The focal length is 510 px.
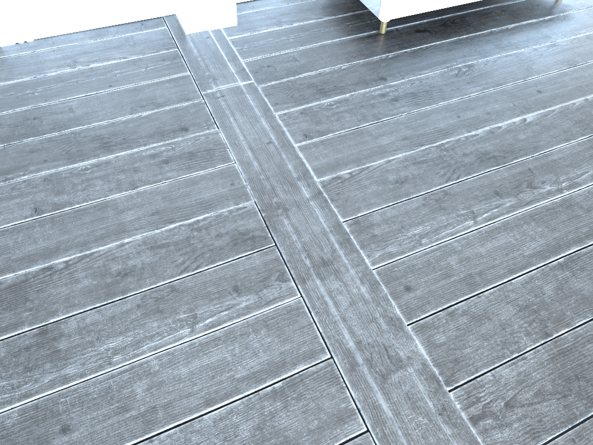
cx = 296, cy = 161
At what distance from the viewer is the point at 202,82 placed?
75.4 inches

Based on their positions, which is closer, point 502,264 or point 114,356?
point 114,356

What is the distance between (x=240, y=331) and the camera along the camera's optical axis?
48.9 inches

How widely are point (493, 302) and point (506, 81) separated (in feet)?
3.30

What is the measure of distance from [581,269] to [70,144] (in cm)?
158

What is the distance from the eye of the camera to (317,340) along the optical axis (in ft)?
4.05

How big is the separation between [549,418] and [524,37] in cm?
162

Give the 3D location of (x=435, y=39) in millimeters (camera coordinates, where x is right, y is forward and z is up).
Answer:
(596, 2193, 524)

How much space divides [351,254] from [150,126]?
82 cm

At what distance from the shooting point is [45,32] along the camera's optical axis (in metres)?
2.06

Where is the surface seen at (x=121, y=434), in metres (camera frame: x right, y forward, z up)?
(-0.37, 1.07, -0.57)

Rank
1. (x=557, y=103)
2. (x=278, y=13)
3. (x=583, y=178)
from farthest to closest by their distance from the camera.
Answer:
(x=278, y=13)
(x=557, y=103)
(x=583, y=178)

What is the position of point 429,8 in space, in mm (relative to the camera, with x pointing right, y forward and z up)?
(553, 2112, 632)

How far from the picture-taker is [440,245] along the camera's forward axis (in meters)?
1.44

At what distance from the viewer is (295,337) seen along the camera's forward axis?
124 centimetres

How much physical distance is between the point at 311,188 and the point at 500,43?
1189 mm

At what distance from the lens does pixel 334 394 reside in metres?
1.15

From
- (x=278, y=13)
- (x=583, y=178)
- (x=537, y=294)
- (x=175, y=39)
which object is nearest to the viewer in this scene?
(x=537, y=294)

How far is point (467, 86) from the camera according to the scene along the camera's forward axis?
1.97 metres

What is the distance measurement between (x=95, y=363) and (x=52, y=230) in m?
0.43

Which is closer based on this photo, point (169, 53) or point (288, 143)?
point (288, 143)

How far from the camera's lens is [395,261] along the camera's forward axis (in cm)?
141

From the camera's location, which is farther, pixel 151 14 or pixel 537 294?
pixel 151 14
